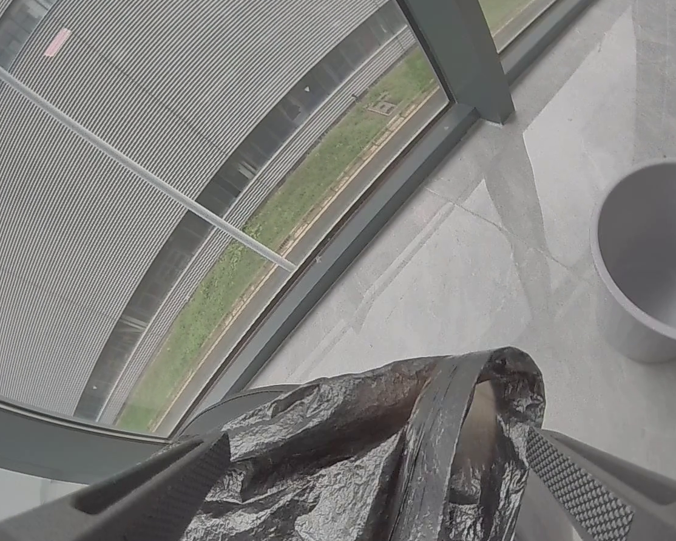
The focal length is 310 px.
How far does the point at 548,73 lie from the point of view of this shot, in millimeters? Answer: Estimated at 697mm.
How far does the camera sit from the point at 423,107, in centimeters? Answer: Maybe 78.0cm.
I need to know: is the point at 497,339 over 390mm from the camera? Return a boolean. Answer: true
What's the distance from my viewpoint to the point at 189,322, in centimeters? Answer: 77.4cm from the camera.
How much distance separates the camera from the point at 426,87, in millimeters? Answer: It's roughly 751mm from the lens.
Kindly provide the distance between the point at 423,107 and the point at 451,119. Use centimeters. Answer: About 8.4cm.
